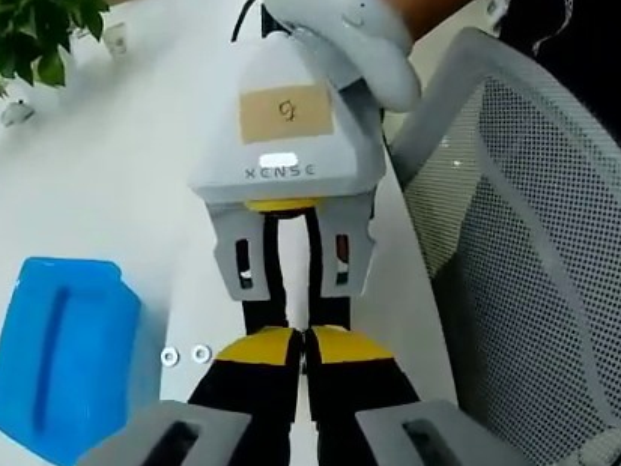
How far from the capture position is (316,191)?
3.52 inches

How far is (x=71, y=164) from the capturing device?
355 millimetres

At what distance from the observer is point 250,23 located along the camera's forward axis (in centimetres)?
61.2

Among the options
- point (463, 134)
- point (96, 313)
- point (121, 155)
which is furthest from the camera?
point (121, 155)

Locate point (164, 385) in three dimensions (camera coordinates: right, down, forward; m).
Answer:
(-0.108, 0.121, 0.204)

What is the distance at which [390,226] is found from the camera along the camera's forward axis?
27.9 cm

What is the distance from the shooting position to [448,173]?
0.294 meters

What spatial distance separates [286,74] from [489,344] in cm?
26.3

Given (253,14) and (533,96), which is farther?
(253,14)

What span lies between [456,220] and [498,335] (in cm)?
12.1

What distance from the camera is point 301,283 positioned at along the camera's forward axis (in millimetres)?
253

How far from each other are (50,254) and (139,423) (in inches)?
13.33

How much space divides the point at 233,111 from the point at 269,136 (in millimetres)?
13

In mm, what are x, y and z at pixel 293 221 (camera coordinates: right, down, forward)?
(-15, -10, 288)

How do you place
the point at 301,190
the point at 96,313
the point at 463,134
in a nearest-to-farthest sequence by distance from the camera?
1. the point at 301,190
2. the point at 96,313
3. the point at 463,134

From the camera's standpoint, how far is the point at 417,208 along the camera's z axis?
1.117 feet

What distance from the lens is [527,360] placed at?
7.47 inches

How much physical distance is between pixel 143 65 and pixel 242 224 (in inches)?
23.20

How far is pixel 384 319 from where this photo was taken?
0.232 metres

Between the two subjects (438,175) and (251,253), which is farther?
(438,175)

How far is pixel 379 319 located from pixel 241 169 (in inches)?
7.26

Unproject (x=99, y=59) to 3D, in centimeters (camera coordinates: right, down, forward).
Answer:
(-55.2, -42.8, 59.7)

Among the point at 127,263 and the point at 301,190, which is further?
the point at 127,263
